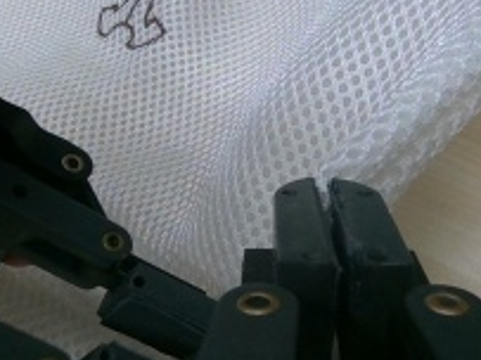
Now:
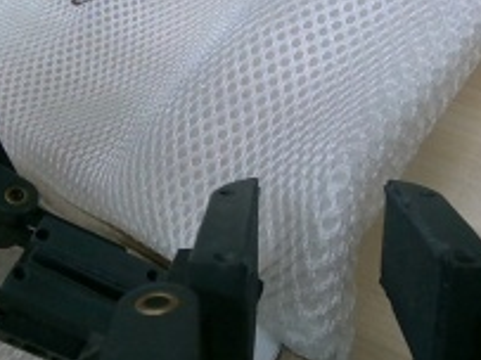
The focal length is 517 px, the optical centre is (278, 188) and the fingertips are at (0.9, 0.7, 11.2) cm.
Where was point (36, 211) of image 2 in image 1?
[130, 259]
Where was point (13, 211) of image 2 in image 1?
[110, 258]
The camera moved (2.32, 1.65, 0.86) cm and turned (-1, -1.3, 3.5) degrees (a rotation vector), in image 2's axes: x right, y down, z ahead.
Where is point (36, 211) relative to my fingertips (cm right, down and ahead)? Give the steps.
In image 1: (130, 259)
Lens distortion: small
Without the rotation = (130, 259) rotated by (1, 1.3, -3.5) degrees = (147, 258)
Parallax in x = 147 - 36 = 111 px
Pixels from centre = 147 - 278 = -131 px
Depth = (focal length * move right - pixels from centre * move ahead) / parallax = (517 * 2.32 - (-131) * 0.86) / 111 = (1199.44 - (-112.66)) / 111 = 1312.1 / 111 = 11.8 cm
Right of the camera = (x - centre x) * depth / focal length = (36 - 278) * 11.8 / 517 = -5.5 cm
Down from the camera = (y - centre y) * depth / focal length = (211 - 188) * 11.8 / 517 = 0.5 cm
Offset = (right, down, depth) - fingertips = (-5.5, 0.5, 11.8) - (0.9, 0.7, 11.2) = (-6.4, -0.2, 0.6) cm
Between the fingers? no
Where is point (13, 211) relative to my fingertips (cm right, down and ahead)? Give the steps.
In image 1: (110, 258)
Lens distortion: small
Without the rotation = (110, 258) rotated by (1, 1.3, -3.5) degrees = (128, 258)
Parallax in x = 128 - 13 = 115 px
Pixels from centre = 128 - 278 = -150 px
Depth = (focal length * move right - pixels from centre * move ahead) / parallax = (517 * 2.32 - (-150) * 0.86) / 115 = (1199.44 - (-129)) / 115 = 1328.44 / 115 = 11.6 cm
Right of the camera = (x - centre x) * depth / focal length = (13 - 278) * 11.6 / 517 = -5.9 cm
Down from the camera = (y - centre y) * depth / focal length = (211 - 188) * 11.6 / 517 = 0.5 cm
Offset = (right, down, depth) - fingertips = (-5.9, 0.5, 11.6) - (0.9, 0.7, 11.2) = (-6.8, -0.2, 0.4) cm
Between the fingers? no
